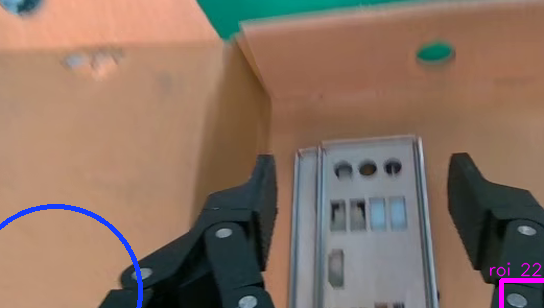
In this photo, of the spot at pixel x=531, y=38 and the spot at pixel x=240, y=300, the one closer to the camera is the spot at pixel x=240, y=300.
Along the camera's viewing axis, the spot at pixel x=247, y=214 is 0.13 metres out.
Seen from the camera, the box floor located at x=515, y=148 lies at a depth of 0.19 metres.
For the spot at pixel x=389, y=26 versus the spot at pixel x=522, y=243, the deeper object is the spot at pixel x=389, y=26.
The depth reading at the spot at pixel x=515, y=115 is 0.20 metres.
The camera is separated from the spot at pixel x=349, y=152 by 0.21 metres.
